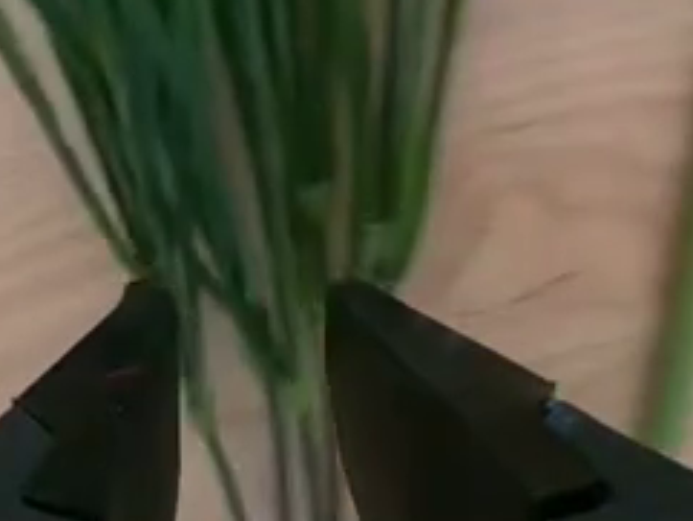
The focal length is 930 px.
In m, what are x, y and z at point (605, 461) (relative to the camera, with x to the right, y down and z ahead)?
(0.017, 0.013, 0.070)

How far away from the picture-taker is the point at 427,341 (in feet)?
0.295

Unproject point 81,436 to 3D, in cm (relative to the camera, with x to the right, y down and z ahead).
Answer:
(-1.9, 1.3, 6.7)

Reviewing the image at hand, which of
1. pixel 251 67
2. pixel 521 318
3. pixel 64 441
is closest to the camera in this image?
pixel 64 441

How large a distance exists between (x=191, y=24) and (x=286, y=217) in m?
0.031

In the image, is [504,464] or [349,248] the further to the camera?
[349,248]

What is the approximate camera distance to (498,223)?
0.465ft

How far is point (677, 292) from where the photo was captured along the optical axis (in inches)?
5.84

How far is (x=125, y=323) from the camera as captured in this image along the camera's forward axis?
0.089 meters

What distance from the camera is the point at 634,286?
0.147 metres

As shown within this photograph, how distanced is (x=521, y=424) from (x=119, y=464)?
0.030 metres

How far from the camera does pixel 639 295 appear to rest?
0.485 ft

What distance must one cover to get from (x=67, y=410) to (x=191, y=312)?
0.226 ft

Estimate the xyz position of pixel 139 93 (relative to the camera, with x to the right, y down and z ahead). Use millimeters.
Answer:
(-29, -23, 126)

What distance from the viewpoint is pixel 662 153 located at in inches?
5.55

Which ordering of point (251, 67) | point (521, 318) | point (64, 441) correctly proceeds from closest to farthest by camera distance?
point (64, 441), point (251, 67), point (521, 318)

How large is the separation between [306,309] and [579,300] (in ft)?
0.131

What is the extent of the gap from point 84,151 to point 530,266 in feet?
0.220

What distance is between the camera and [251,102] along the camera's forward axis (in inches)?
5.06

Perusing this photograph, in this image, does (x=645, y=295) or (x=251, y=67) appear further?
(x=645, y=295)

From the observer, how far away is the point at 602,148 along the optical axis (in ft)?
0.458

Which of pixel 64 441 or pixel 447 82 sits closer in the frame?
pixel 64 441

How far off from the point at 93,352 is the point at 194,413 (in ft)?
0.217
